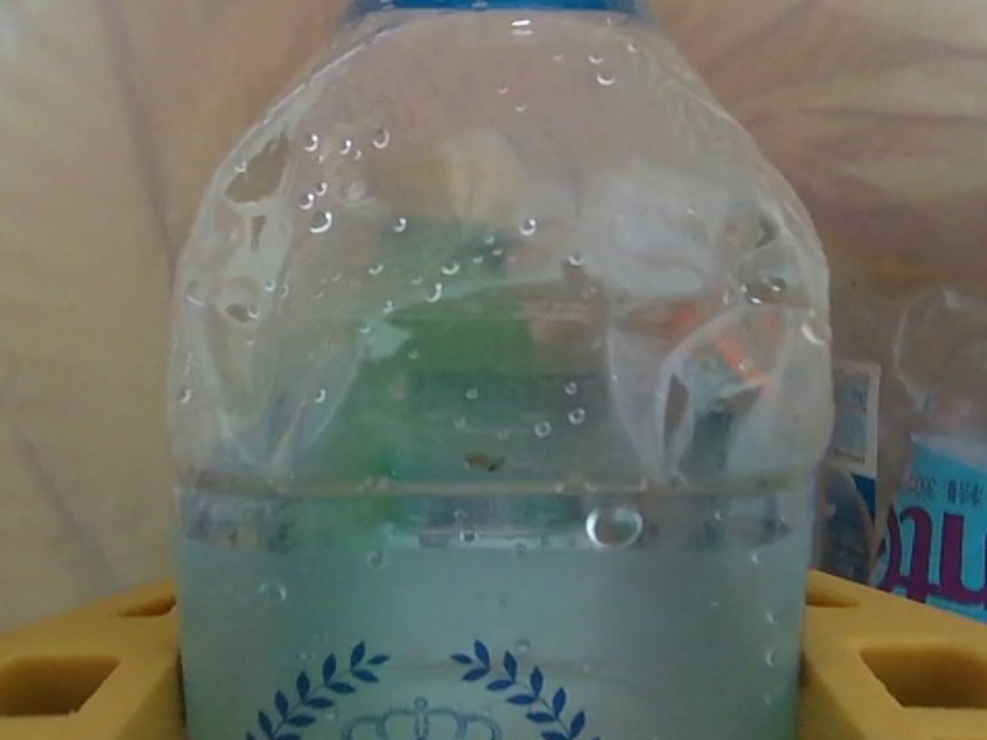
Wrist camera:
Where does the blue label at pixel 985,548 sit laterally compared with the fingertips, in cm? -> 9.8 cm to the right
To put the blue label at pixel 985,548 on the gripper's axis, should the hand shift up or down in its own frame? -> down
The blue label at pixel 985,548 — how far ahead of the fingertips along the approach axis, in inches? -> roughly 2.1 in
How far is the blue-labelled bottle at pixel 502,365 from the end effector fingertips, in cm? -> roughly 4.7 cm
